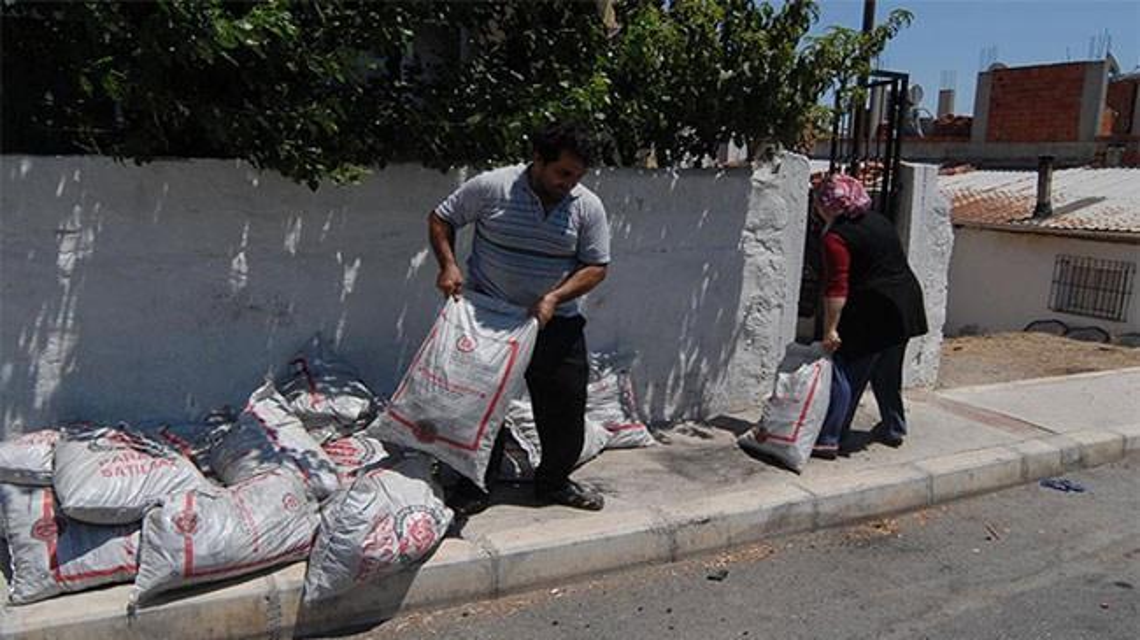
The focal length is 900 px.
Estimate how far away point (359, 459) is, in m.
3.936
